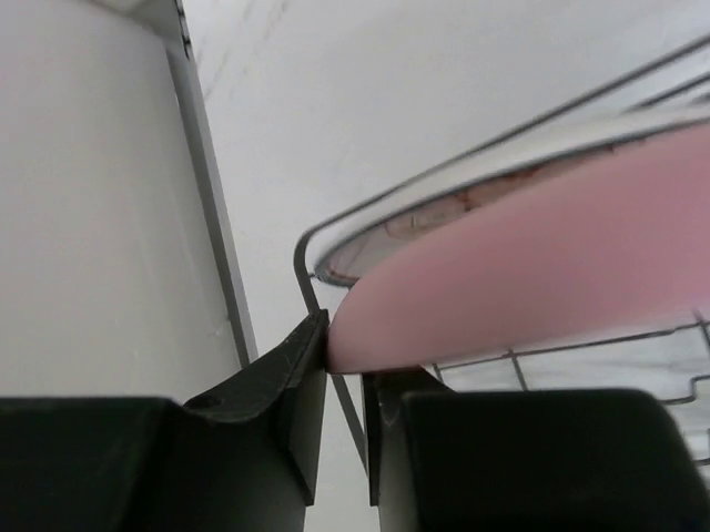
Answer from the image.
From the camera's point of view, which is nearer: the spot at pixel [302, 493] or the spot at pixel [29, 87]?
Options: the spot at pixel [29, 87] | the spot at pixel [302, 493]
the spot at pixel [302, 493]
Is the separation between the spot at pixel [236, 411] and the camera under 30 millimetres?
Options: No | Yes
No
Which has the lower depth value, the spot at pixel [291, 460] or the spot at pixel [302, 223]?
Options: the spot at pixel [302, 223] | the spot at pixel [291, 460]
the spot at pixel [291, 460]
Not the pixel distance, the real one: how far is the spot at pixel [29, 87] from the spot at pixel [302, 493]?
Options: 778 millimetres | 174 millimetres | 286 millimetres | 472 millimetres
472 millimetres
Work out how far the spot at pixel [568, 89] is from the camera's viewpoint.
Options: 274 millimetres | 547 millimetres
274 millimetres
